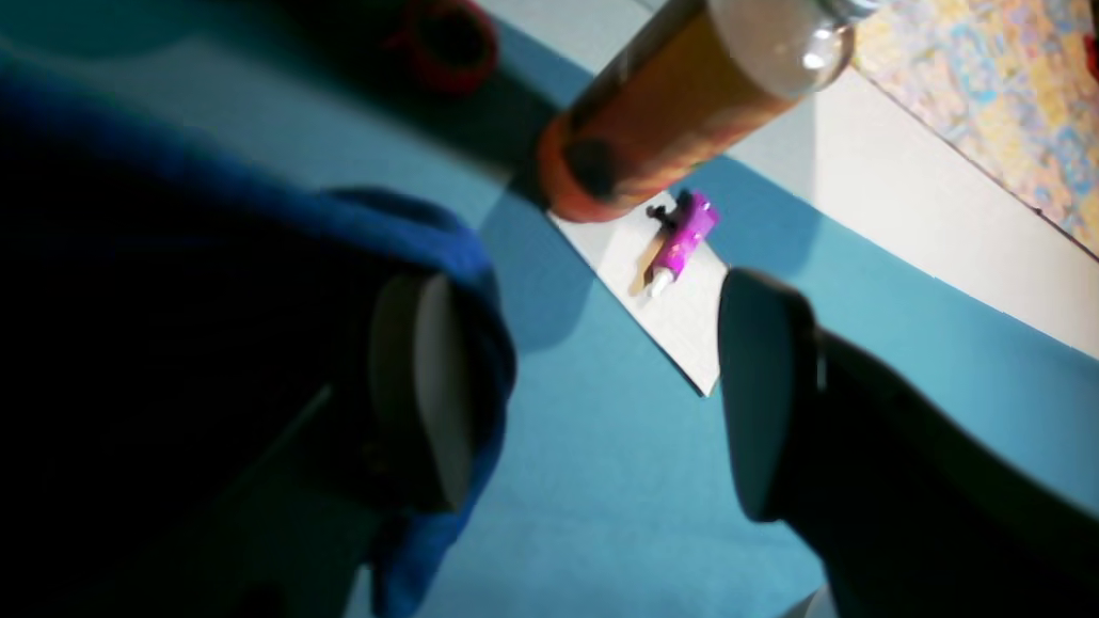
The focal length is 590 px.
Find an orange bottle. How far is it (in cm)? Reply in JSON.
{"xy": [679, 94], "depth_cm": 22.2}
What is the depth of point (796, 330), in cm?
8.2
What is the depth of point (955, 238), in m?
0.547
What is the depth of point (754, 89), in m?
0.207
